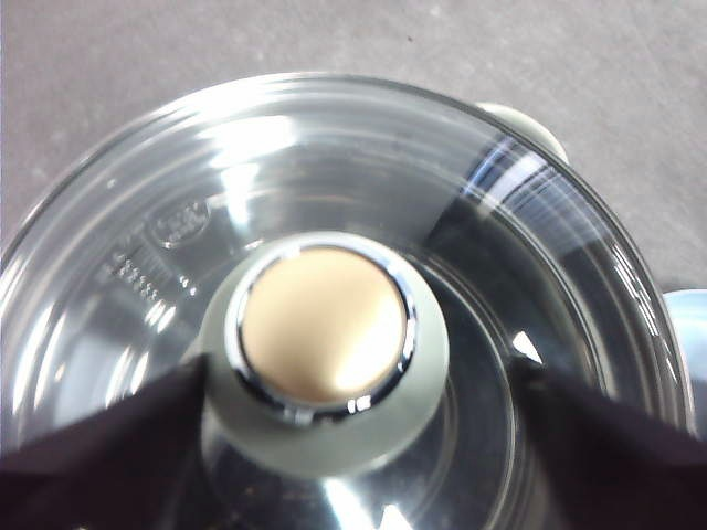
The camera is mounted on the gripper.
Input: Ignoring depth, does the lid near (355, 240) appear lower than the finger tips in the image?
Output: no
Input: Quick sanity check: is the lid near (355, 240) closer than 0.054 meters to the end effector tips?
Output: yes
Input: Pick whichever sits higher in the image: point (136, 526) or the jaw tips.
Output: the jaw tips
